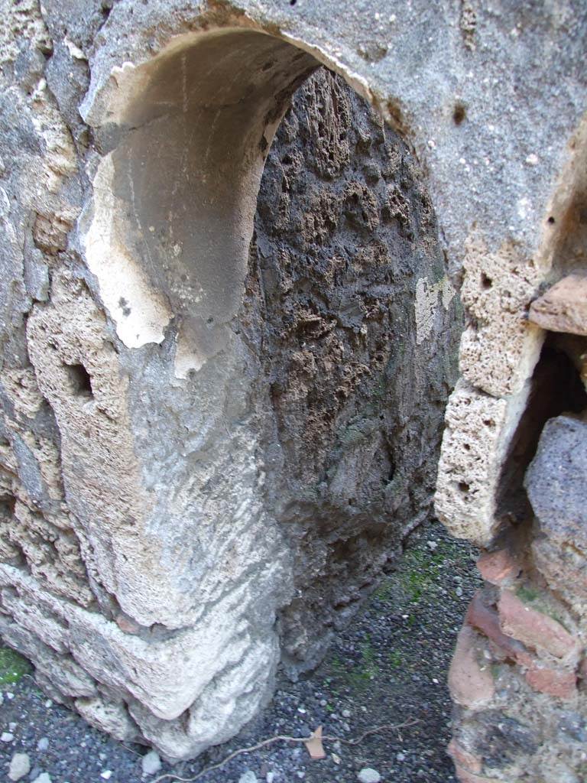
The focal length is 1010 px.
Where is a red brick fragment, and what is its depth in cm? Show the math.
Location: (468, 674)
Edges: (462, 626), (475, 706)
Apparent size = √((475 − 462)² + (706 − 626)²) = 81 px
Real size ≈ 8.7 cm
Depth = focal length × real size / apparent size = 1010 × 8.7 / 81 = 108.5 cm
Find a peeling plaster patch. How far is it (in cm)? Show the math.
Location: (121, 271)
Edges: (98, 166), (144, 345)
Apparent size = √((144 − 98)² + (345 − 166)²) = 185 px
Real size ≈ 20.8 cm
Depth = focal length × real size / apparent size = 1010 × 20.8 / 185 = 113.6 cm
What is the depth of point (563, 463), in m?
0.959
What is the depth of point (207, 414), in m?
1.282
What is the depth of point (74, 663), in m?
1.456
